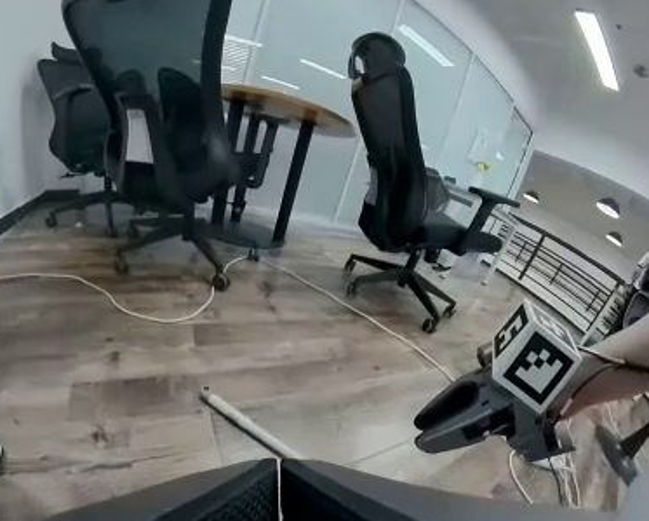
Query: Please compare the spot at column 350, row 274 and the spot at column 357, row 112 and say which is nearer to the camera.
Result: The spot at column 357, row 112.
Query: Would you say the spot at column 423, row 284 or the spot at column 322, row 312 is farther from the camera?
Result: The spot at column 423, row 284.
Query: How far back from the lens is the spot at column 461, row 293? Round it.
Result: 204 centimeters.
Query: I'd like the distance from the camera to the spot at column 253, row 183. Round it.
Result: 102 centimeters.
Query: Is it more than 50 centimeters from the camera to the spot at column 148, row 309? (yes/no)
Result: Yes.
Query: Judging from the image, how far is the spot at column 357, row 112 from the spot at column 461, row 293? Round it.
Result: 153 centimeters.
